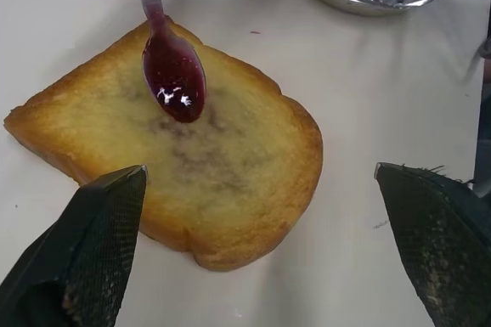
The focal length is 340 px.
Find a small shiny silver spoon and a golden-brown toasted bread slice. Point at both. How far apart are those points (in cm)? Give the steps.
Small shiny silver spoon: at (172, 64), depth ≈ 15.0 cm
Golden-brown toasted bread slice: at (236, 172), depth ≈ 15.8 cm
Offset across the image ≈ 5.7 cm
Depth offset = 15.8 - 15.0 = 0.8 cm
Straight-line distance = sqrt(offset across the image^2 + depth offset^2) = sqrt(5.7^2 + 0.8^2) = 5.8 cm
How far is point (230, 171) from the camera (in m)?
0.157
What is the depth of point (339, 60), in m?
0.241
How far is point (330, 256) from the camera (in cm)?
16.2
